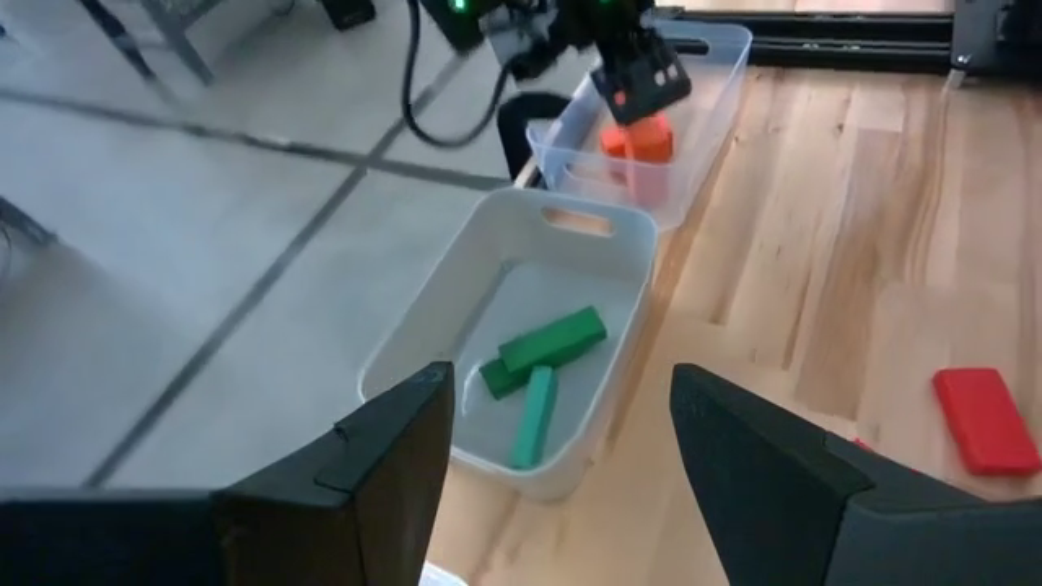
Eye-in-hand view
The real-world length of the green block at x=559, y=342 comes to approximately 7cm.
